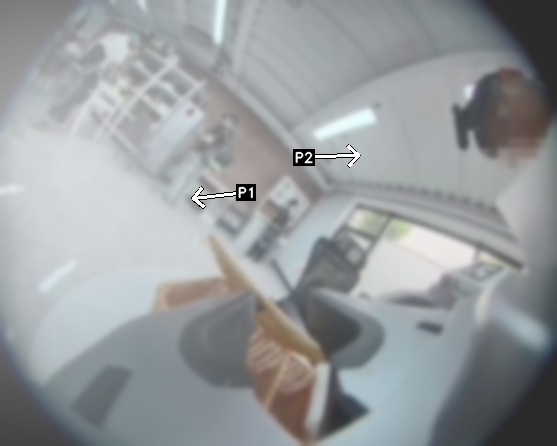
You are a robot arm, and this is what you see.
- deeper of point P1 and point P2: point P1
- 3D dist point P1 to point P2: 3.57 m
